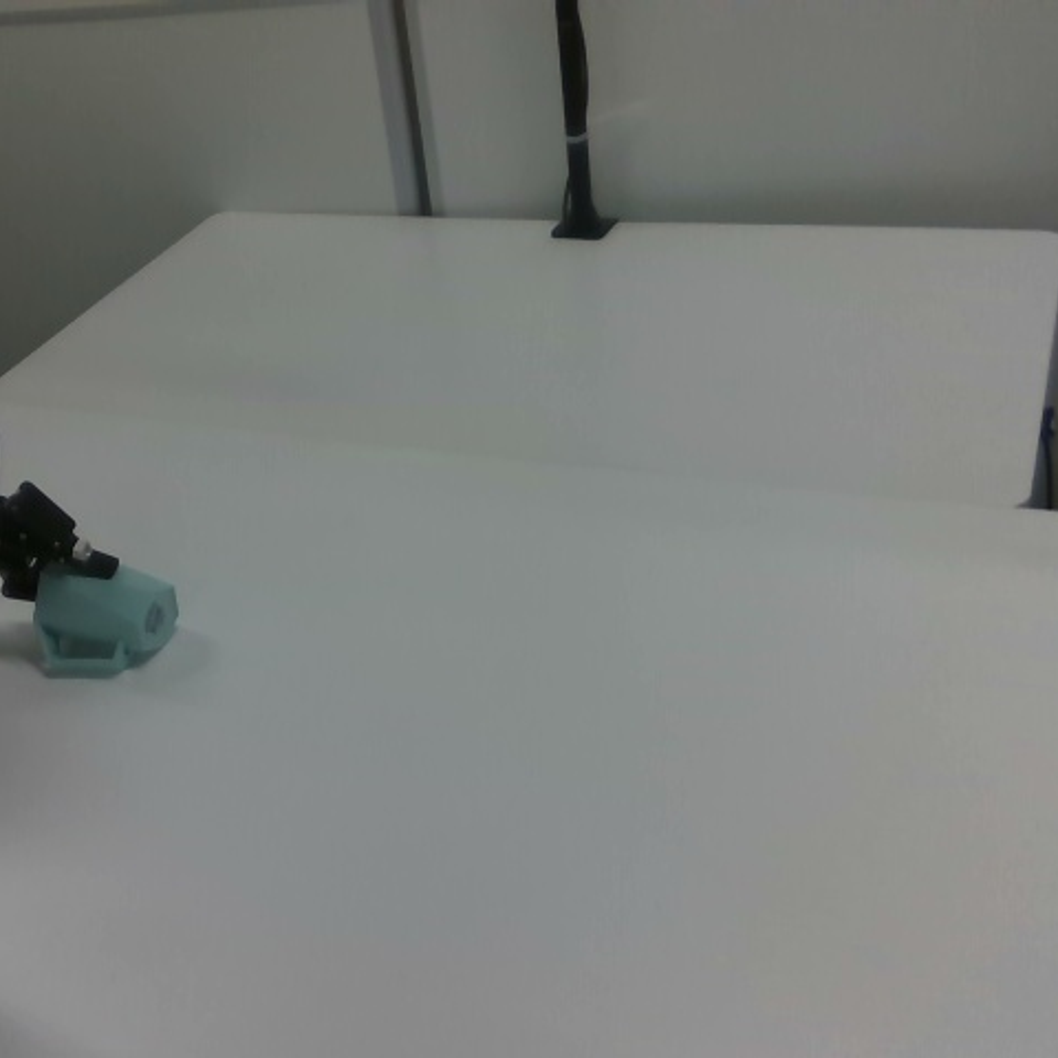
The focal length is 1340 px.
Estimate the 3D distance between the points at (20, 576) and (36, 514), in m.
0.095
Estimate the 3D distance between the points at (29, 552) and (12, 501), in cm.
5.4
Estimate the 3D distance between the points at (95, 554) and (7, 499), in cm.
9.1
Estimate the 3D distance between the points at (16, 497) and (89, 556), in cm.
8.2
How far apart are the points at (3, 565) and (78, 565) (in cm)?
6.9
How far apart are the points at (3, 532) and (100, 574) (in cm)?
9.0
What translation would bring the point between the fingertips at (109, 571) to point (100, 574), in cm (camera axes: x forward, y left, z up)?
-1.2, 0.5, -0.2
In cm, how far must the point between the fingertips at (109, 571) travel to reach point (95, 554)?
2.1
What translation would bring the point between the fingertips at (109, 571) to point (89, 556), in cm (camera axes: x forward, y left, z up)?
-1.7, 1.4, 1.4
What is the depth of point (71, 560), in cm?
116.4
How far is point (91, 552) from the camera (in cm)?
116.7
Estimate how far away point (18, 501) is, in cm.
112.8
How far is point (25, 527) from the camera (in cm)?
115.8
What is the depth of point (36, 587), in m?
1.197
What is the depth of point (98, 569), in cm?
116.4
